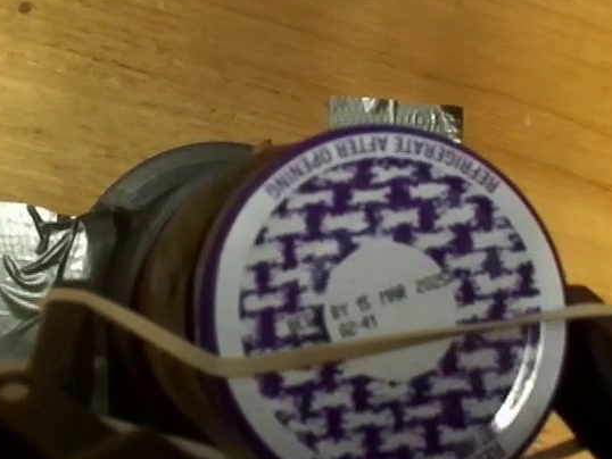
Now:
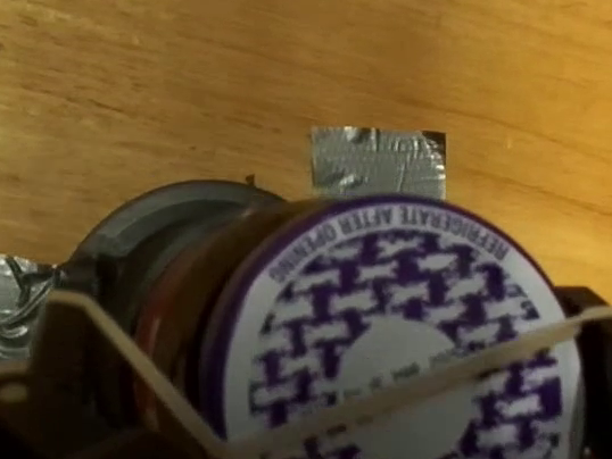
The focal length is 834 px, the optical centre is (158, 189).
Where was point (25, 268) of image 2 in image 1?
[45, 218]
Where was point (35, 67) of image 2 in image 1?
[63, 27]
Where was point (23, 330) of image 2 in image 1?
[41, 276]
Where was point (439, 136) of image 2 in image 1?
[457, 111]
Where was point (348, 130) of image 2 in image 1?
[366, 100]
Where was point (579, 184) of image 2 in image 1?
[597, 165]
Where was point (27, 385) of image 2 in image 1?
on the gripper
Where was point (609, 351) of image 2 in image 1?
on the gripper
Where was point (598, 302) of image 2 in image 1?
on the gripper
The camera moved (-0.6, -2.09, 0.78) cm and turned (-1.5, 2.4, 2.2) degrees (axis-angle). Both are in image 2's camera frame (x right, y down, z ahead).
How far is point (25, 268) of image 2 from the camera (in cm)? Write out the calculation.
In image 1: (45, 218)
Lens distortion: small
Without the rotation = (45, 218) rotated by (1.5, -2.4, -2.2) degrees = (10, 201)
Disparity in y = 201 - 268 = -67 px
Pixels from centre = 201 - 189 = 12 px
Depth = (focal length * move down - pixels from centre * move ahead) / disparity = (834 * (-2.09) - 12 * 0.78) / (-67) = (-1743.06 - 9.36) / (-67) = -1752.42 / (-67) = 26.2 cm
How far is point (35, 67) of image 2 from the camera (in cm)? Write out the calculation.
In image 1: (63, 27)
Lens distortion: small
Without the rotation = (63, 27) rotated by (1.5, -2.4, -2.2) degrees = (20, 8)
Disparity in y = 8 - 67 = -59 px
Pixels from centre = 8 - 189 = -181 px
Depth = (focal length * move down - pixels from centre * move ahead) / disparity = (834 * (-2.09) - (-181) * 0.78) / (-59) = (-1743.06 - (-141.18)) / (-59) = -1601.88 / (-59) = 27.2 cm
